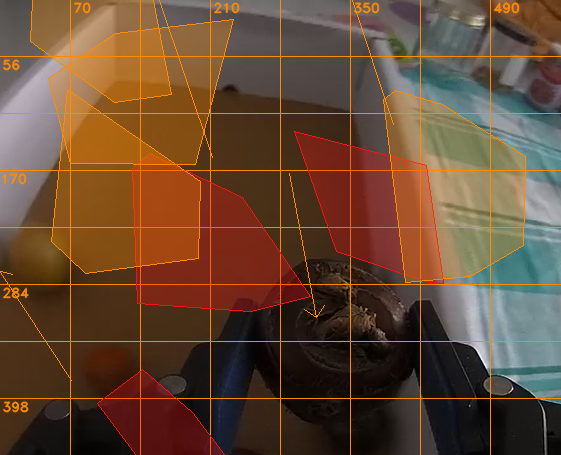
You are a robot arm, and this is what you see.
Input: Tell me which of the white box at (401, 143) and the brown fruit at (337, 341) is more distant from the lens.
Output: the white box
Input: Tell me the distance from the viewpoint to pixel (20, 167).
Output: approximately 10.0 inches
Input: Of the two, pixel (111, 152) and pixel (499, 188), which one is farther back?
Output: pixel (499, 188)
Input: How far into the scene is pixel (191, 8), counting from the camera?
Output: approximately 13.8 inches
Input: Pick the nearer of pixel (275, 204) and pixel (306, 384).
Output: pixel (306, 384)
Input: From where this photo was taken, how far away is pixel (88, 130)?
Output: approximately 13.7 inches
